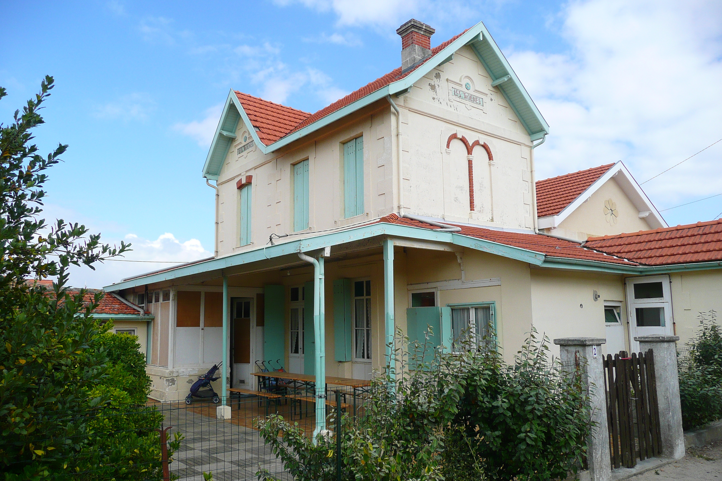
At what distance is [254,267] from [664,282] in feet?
25.8

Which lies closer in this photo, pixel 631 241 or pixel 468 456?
pixel 468 456

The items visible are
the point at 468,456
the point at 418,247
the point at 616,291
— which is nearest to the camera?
the point at 468,456

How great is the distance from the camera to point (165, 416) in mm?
10375

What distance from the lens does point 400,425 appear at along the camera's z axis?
16.2ft

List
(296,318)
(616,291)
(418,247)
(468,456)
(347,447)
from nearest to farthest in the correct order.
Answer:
(347,447), (468,456), (418,247), (616,291), (296,318)

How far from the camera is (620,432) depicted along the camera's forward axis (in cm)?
671

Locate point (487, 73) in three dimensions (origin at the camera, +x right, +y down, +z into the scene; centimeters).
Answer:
(283, -372, 1214)

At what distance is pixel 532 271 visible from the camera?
8.57 m

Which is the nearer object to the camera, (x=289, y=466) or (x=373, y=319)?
(x=289, y=466)

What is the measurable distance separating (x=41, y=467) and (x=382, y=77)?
11526mm

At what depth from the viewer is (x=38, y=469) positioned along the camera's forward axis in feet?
10.4

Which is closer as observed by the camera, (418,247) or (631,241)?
(418,247)

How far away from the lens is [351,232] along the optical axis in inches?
317

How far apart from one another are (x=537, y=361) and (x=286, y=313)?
951cm

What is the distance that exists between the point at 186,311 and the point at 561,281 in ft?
31.4

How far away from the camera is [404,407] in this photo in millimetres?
5082

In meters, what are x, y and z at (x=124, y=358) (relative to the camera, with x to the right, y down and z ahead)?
(-4.41, 2.21, 10.17)

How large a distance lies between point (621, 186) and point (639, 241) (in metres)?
5.33

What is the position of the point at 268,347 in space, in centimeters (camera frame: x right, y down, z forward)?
(-234, 269, 1373)

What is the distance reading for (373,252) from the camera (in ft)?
35.5

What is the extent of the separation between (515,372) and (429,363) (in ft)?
3.54

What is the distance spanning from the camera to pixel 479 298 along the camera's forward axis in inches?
363
